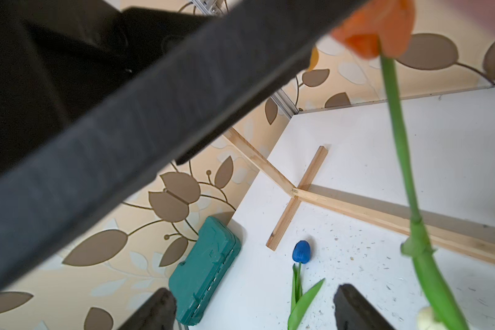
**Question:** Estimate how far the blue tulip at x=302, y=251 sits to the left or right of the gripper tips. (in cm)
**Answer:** Approximately 9.7 centimeters to the right.

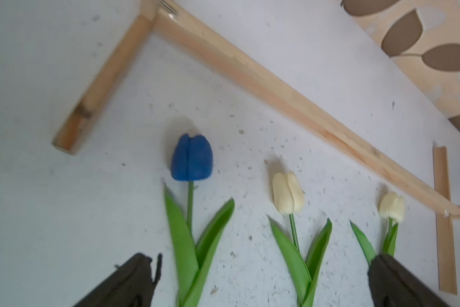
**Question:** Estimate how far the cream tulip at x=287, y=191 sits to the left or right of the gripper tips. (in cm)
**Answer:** Approximately 2.7 centimeters to the right.

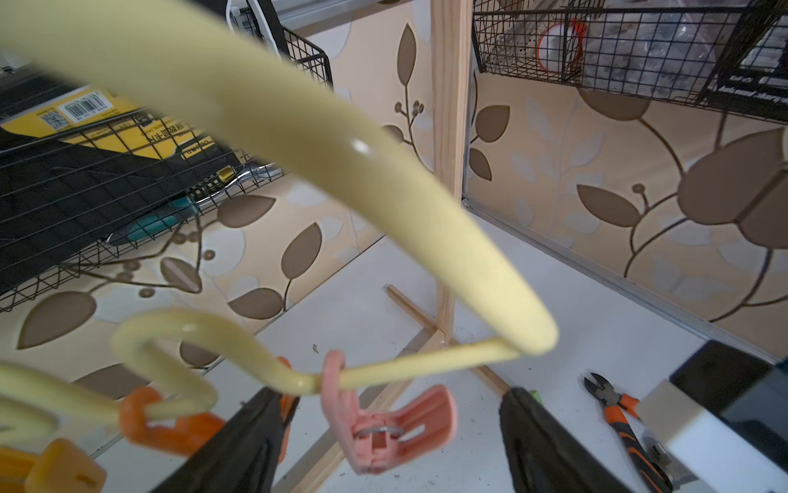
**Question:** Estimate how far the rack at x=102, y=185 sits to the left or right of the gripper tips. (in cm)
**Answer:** Approximately 19.2 centimeters to the left.

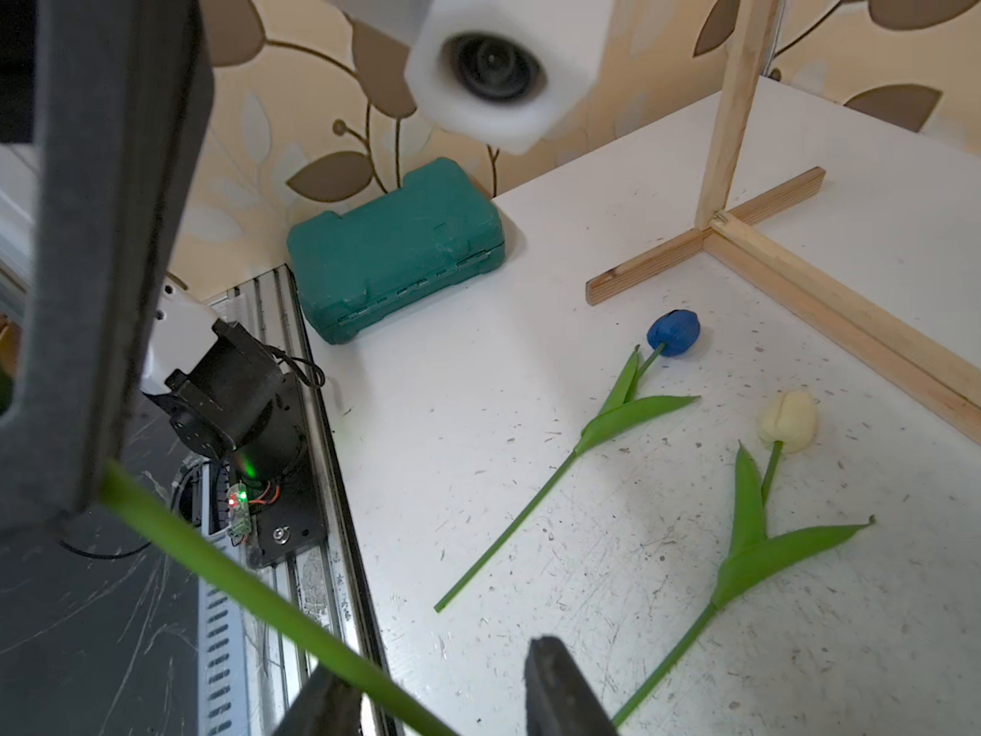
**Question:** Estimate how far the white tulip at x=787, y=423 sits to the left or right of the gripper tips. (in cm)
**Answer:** Approximately 25.7 centimeters to the right.

